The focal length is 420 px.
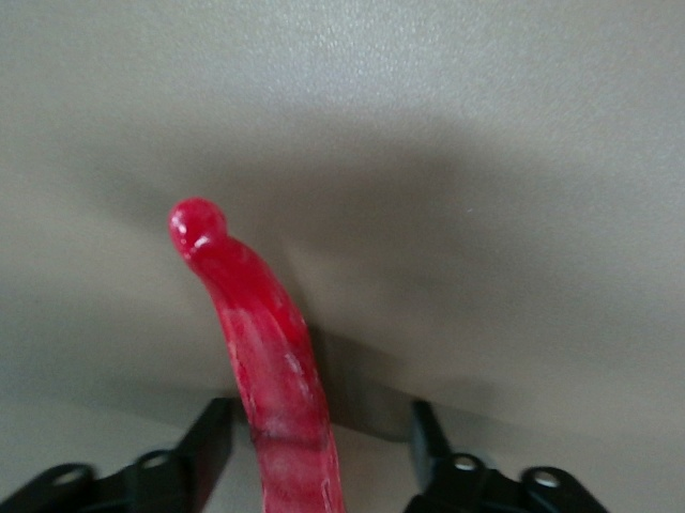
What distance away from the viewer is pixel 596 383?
14.2 cm

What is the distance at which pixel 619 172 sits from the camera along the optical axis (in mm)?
119

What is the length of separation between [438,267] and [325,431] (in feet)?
0.219

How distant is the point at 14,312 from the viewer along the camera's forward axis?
0.142 metres

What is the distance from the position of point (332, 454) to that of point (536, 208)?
0.107 meters

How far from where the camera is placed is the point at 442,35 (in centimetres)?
10.9

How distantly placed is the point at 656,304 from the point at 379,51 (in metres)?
0.116

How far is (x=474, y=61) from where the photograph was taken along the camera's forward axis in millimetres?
110

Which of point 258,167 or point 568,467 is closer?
point 258,167

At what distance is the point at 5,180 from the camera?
12.6 cm

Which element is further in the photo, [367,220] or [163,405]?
[163,405]

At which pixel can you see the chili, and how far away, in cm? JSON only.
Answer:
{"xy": [269, 342], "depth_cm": 11.9}

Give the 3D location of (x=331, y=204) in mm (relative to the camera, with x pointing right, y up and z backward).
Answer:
(-4, 17, -125)

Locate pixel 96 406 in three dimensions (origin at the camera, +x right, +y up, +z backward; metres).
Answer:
(-0.093, -0.055, -0.154)

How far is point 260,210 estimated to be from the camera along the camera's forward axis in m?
0.126

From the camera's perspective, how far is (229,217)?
12.7cm

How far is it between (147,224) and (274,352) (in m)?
0.057
